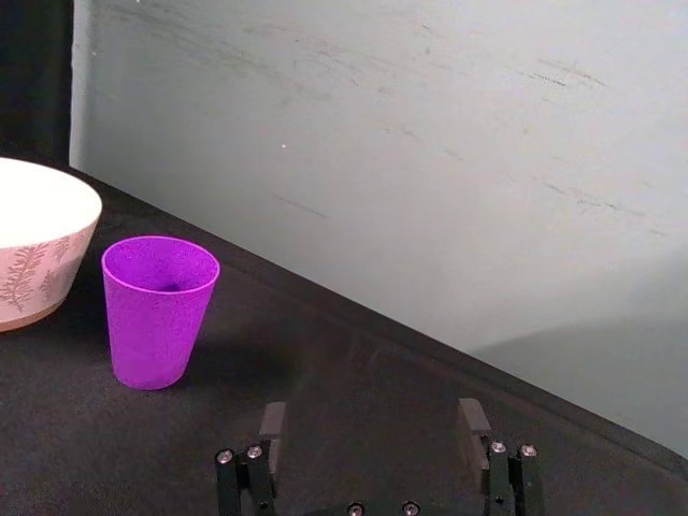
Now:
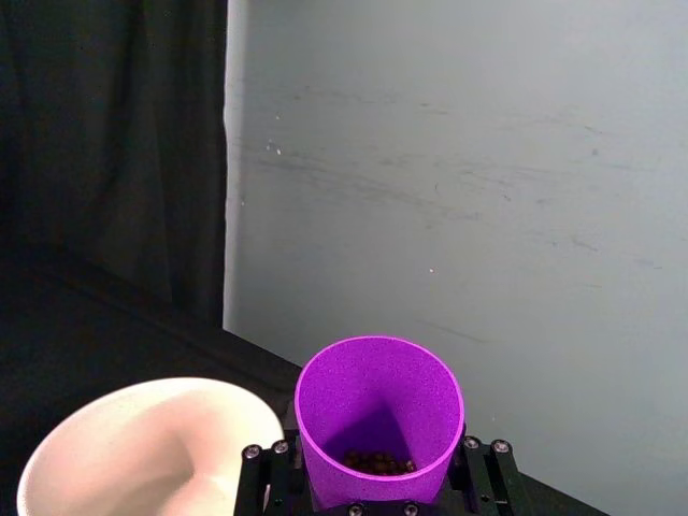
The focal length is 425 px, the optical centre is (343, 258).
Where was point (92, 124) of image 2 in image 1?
out of view
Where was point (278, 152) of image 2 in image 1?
[137, 0]
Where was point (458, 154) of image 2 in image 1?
[317, 33]
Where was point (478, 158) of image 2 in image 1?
[334, 40]
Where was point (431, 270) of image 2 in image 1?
[283, 145]
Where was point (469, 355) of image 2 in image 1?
[309, 226]
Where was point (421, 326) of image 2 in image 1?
[271, 198]
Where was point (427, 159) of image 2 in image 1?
[288, 34]
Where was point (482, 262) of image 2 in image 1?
[327, 142]
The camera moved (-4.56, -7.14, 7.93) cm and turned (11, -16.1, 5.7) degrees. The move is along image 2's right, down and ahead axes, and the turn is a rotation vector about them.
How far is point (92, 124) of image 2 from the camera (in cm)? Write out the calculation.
In image 1: out of view, so can't triangulate
Depth by eye: about 71.9 cm
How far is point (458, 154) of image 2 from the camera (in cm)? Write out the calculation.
In image 1: (317, 33)
Lens distortion: small
Corrected for the turn = (317, 33) rotated by (-11, 16.1, -5.7) degrees = (418, 124)
Disparity in x = 418 - 458 = -40 px
Pixels from centre = 418 - 343 = 75 px
Depth = (focal length * move right - pixels from centre * move ahead) / disparity = (425 * (-4.56) - 75 * 7.93) / (-40) = (-1938 - 594.75) / (-40) = -2532.75 / (-40) = 63.3 cm
